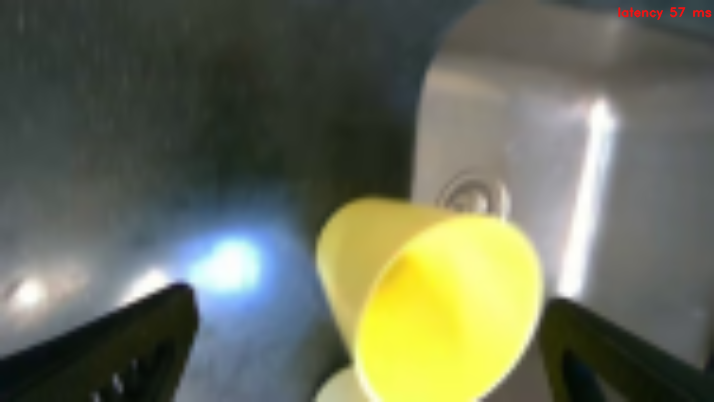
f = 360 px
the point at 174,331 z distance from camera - 10cm
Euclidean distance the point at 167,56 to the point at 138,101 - 2cm
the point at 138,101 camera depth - 14cm
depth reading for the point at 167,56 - 14cm
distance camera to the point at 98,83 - 14cm
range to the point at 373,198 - 19cm
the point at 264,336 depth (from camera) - 18cm
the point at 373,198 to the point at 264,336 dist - 9cm
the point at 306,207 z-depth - 18cm
